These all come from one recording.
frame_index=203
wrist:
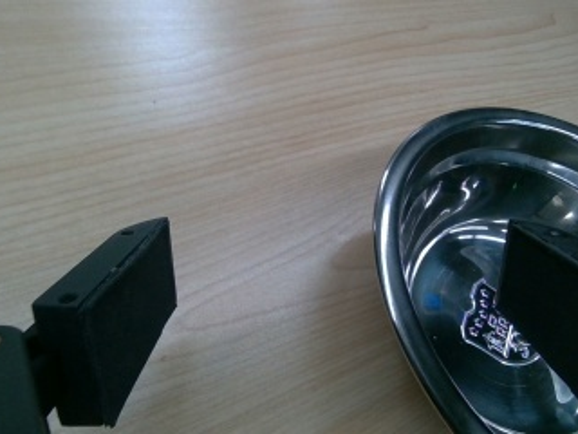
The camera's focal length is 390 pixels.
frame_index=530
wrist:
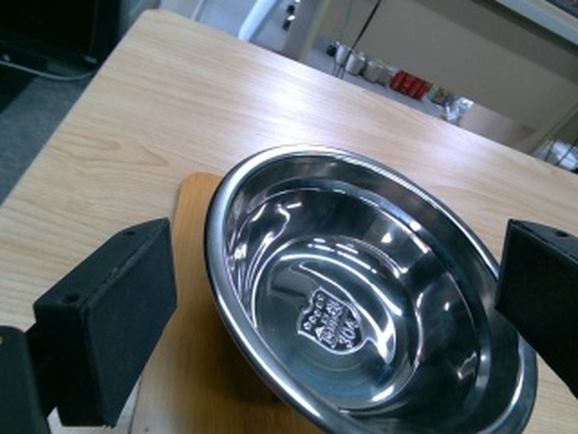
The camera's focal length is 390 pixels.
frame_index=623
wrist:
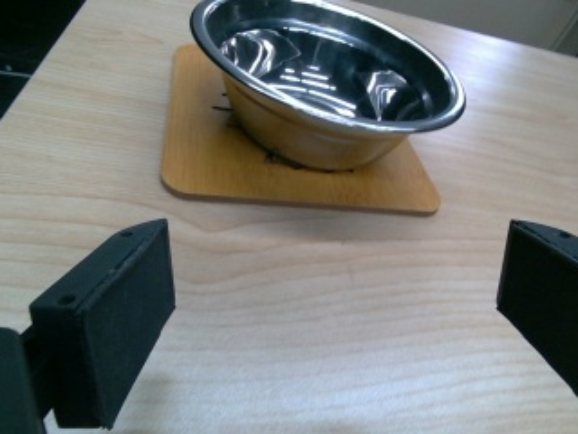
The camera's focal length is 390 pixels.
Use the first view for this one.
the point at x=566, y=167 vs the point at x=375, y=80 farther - The point at x=375, y=80.
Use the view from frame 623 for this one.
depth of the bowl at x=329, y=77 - 241 millimeters.
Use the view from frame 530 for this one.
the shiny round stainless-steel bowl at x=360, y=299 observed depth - 187 millimeters.
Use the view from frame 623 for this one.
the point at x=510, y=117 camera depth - 311 millimeters.
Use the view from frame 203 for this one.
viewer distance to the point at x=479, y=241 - 159 millimeters.
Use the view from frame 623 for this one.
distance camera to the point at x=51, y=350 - 62 millimeters.
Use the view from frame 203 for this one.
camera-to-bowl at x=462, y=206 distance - 158 millimeters.
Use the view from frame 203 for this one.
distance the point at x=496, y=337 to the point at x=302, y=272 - 70 millimeters.
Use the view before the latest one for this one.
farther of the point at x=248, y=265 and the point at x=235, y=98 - The point at x=235, y=98.
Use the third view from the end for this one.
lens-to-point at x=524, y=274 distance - 83 millimeters.
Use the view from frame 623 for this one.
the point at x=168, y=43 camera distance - 260 millimeters.
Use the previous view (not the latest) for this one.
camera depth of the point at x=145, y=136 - 223 millimeters.
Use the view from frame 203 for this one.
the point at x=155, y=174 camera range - 157 millimeters.
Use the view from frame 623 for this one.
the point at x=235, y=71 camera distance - 150 millimeters.
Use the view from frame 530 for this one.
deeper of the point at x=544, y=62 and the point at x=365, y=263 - The point at x=544, y=62.
